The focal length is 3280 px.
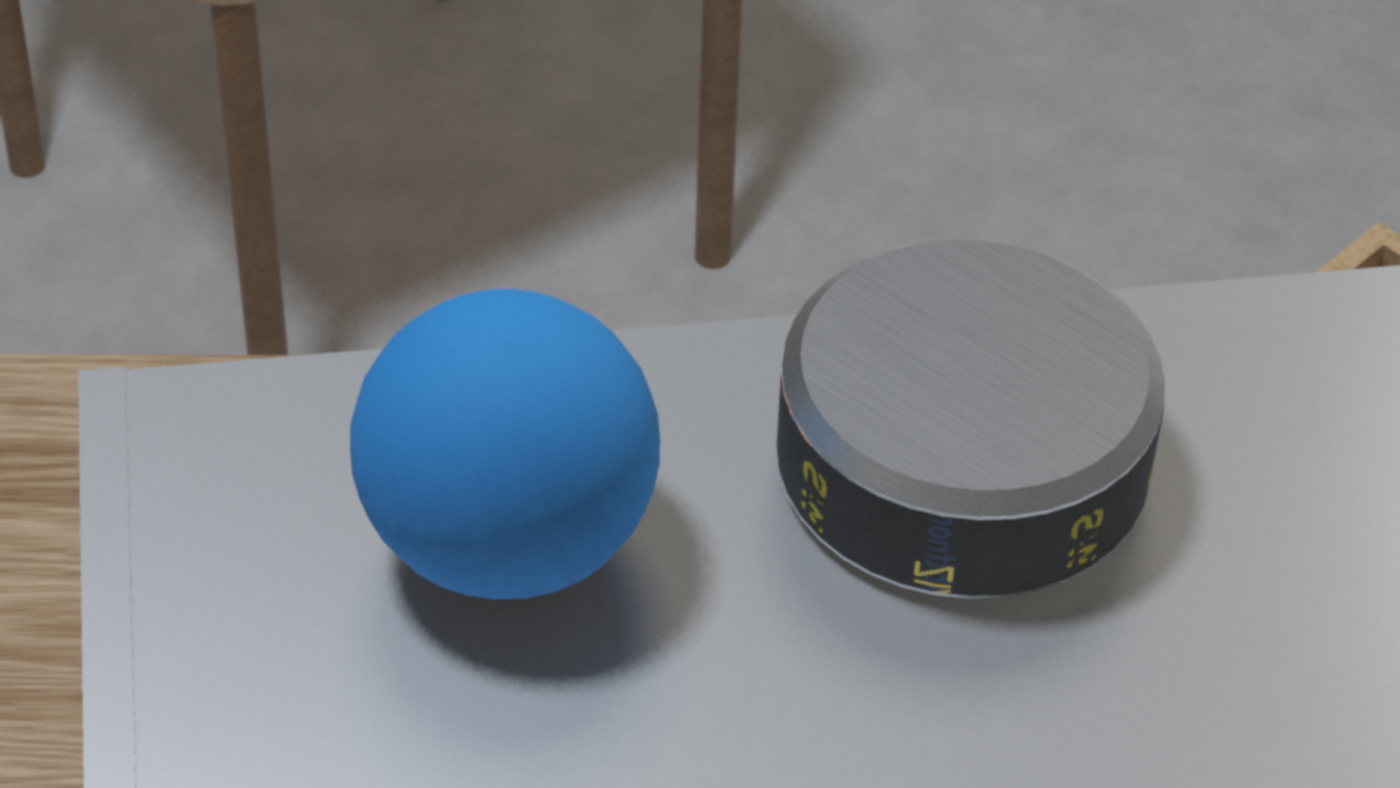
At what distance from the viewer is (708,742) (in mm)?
693

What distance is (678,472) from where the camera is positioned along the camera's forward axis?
746mm

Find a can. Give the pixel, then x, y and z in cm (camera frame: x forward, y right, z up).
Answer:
[968,418], at (71.1, 5.8, -0.5)

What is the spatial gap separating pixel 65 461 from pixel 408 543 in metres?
0.840

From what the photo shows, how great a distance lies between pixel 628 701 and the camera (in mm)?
700

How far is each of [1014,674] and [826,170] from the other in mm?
1865

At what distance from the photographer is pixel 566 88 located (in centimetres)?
261.6

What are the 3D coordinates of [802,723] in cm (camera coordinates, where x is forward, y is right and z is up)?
(69.7, 2.2, -7.0)

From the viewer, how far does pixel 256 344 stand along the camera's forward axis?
2221 mm

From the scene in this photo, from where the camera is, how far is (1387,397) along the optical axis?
76.7 cm

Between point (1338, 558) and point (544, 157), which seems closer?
point (1338, 558)

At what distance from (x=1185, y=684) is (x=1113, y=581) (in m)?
0.032

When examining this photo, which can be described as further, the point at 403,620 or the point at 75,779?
the point at 75,779

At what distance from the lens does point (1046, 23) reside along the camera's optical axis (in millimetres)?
2686

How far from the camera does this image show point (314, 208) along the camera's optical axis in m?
2.513

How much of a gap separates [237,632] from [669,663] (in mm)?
94

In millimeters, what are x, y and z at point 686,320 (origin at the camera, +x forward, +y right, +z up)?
(2439, -10, 55)

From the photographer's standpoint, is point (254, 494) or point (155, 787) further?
point (254, 494)
